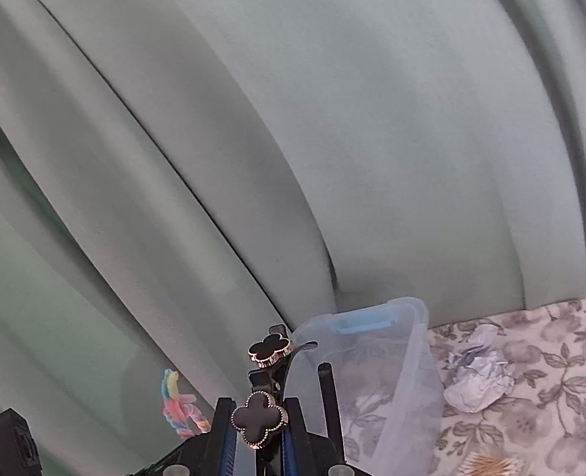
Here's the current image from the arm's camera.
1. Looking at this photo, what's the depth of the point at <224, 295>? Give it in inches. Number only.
18.3
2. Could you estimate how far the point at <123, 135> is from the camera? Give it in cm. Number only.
40.6
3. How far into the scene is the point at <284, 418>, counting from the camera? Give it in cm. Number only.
9.7
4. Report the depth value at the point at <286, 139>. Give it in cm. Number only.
39.3
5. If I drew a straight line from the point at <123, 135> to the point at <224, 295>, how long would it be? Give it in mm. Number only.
265
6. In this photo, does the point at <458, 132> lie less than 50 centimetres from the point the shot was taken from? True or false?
True.
